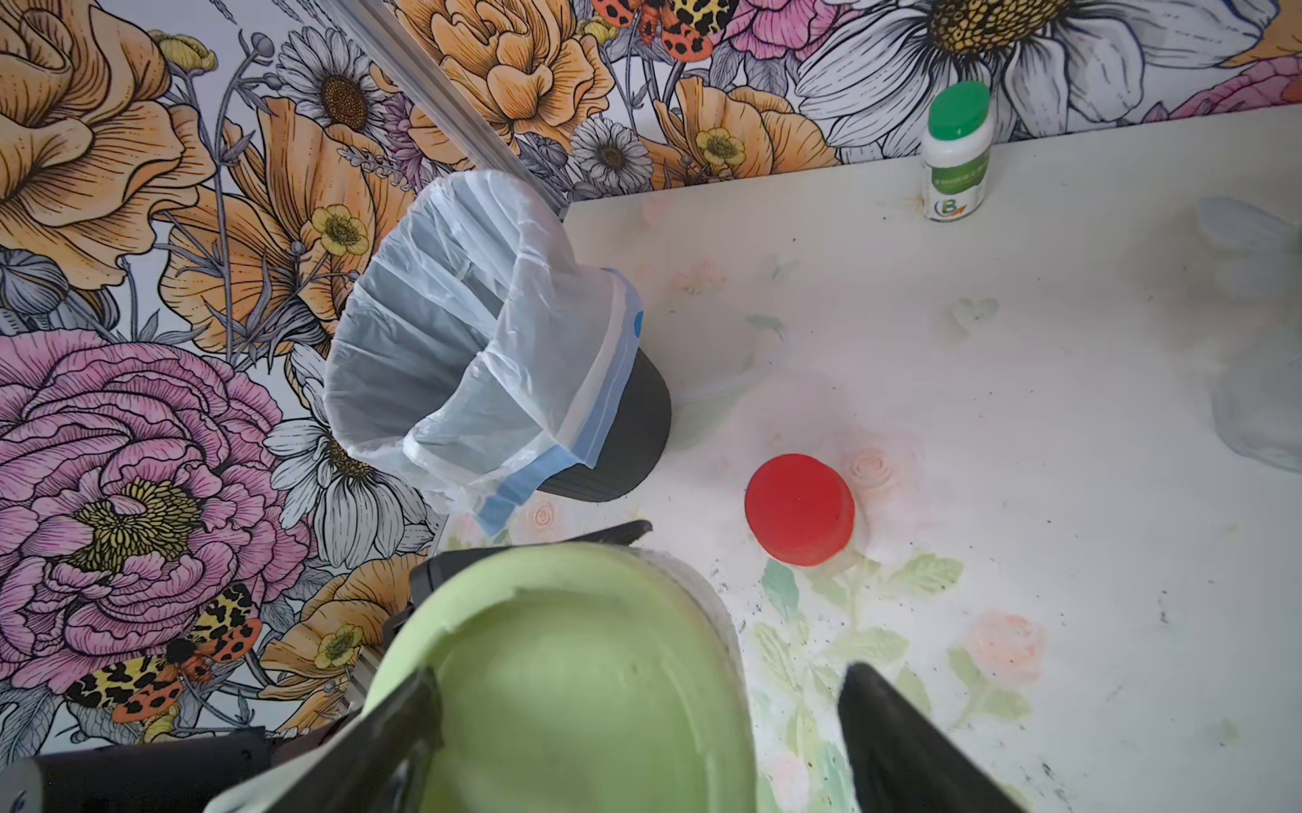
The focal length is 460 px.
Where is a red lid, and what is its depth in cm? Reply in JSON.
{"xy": [797, 495], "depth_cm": 30.9}
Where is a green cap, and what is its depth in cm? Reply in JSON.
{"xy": [960, 108], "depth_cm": 35.9}
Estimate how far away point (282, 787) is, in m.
0.091
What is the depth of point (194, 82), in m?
0.450
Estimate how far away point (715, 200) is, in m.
0.599
